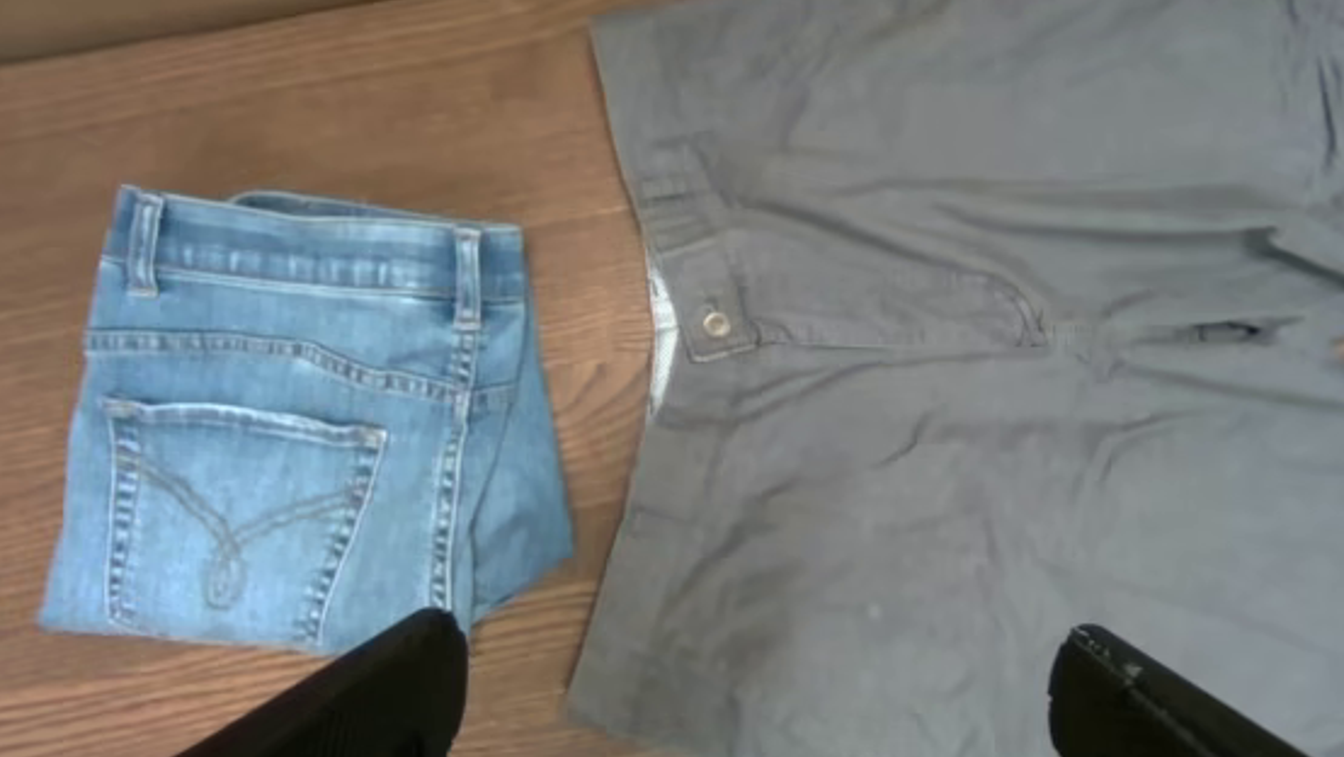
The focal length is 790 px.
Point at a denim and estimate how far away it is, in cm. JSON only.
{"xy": [316, 474], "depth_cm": 41.8}
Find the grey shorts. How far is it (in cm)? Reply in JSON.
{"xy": [1039, 188], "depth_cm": 48.7}
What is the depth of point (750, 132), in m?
0.487
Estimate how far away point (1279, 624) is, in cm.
45.2
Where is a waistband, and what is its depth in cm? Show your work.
Pixel: (280, 238)
Edges: (108, 238), (522, 254)
Apparent size = sqrt((522 - 108)^2 + (254 - 238)^2) = 414 px
Actual size ≈ 20.1 cm
Distance from the camera = focal length * actual size / apparent size = 790 * 20.1 / 414 = 38.4 cm
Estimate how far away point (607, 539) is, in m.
0.452
